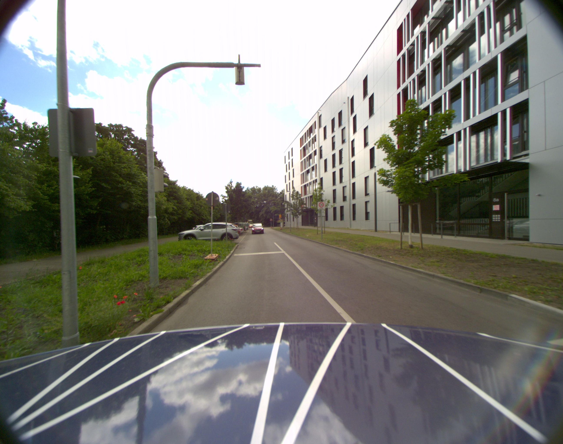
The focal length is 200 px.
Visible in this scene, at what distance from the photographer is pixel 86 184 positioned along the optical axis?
40.3 ft

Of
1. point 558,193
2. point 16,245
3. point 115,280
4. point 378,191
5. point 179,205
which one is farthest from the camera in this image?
point 179,205

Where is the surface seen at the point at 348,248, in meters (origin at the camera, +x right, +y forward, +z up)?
(3.64, 10.98, -1.33)

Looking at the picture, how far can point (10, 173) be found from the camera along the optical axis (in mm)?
7660

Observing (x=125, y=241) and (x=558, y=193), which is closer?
(x=558, y=193)

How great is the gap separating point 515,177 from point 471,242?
14.9ft

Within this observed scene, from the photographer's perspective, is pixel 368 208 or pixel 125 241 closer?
pixel 125 241

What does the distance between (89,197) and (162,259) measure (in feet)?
28.1

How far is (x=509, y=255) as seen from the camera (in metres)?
6.70

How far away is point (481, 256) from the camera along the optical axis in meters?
6.72

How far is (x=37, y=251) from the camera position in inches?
387

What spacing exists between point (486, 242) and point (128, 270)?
1547 centimetres

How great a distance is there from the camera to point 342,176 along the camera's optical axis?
29784 millimetres

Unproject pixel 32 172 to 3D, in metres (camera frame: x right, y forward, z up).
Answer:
(-11.75, 9.30, 2.43)

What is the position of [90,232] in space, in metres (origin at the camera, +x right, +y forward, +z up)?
(-13.42, 13.79, -0.55)

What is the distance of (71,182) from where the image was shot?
34.8ft

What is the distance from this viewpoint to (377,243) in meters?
11.2

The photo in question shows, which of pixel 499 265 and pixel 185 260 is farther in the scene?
pixel 185 260

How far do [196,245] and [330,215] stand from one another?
2480cm

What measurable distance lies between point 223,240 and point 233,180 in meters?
22.4

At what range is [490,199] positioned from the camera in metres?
10.1

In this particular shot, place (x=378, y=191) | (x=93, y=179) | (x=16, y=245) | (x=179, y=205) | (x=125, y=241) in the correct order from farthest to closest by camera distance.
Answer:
(x=179, y=205)
(x=378, y=191)
(x=125, y=241)
(x=93, y=179)
(x=16, y=245)

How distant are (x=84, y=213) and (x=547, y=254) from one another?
2130 cm
